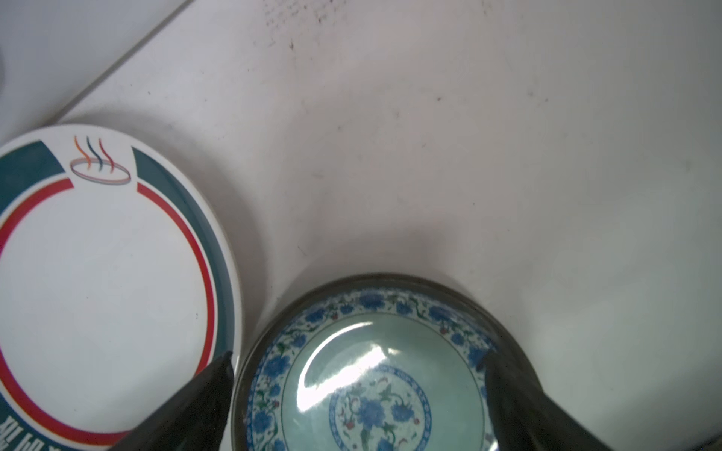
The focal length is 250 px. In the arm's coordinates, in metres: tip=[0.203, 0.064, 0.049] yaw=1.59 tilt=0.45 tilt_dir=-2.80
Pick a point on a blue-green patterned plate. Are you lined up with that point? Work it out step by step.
Blue-green patterned plate: at (359, 374)
Where the gripper would land: (367, 325)
Offset right in the image ≈ -0.004 m
Offset up in the image ≈ -0.025 m
Image right, in the arm's axes = (cos(yaw), sin(yaw)) = (cos(1.59), sin(1.59)) = (-0.019, 1.000)
Image up, in the arm's axes = (-sin(yaw), cos(yaw)) = (-1.000, -0.019)
Move = offset right × image right + offset up × image up = -0.004 × (-0.019, 1.000) + (-0.025) × (-1.000, -0.019) = (0.025, -0.004) m
Target = tip + move = (0.203, 0.064) + (0.025, -0.004) = (0.228, 0.060) m
Length of the move = √(0.025² + (-0.004)²) = 0.025 m
Lined up (within 0.02 m)? 0.025 ≥ 0.02, so no
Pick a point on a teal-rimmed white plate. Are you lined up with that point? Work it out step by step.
Teal-rimmed white plate: at (121, 292)
Where the gripper would land: (367, 325)
Offset right in the image ≈ -0.139 m
Offset up in the image ≈ 0.013 m
Image right, in the arm's axes = (cos(yaw), sin(yaw)) = (cos(1.59), sin(1.59)) = (-0.019, 1.000)
Image up, in the arm's axes = (-sin(yaw), cos(yaw)) = (-1.000, -0.019)
Move = offset right × image right + offset up × image up = -0.139 × (-0.019, 1.000) + 0.013 × (-1.000, -0.019) = (-0.010, -0.139) m
Target = tip + move = (0.203, 0.064) + (-0.010, -0.139) = (0.193, -0.075) m
Length of the move = √((-0.010)² + (-0.139)²) = 0.139 m
Lined up (within 0.02 m)? 0.139 ≥ 0.02, so no
